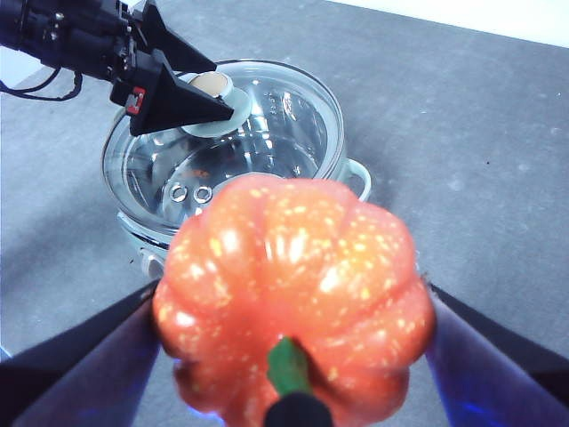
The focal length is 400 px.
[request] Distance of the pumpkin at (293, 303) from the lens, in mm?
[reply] ~98 mm.
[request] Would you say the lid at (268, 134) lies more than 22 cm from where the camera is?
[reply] Yes.
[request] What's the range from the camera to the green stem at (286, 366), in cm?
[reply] ~8.8 cm.
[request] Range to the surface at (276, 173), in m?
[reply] ~0.517 m.
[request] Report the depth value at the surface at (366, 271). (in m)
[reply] ~0.097 m.
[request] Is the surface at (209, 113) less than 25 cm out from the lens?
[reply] No.
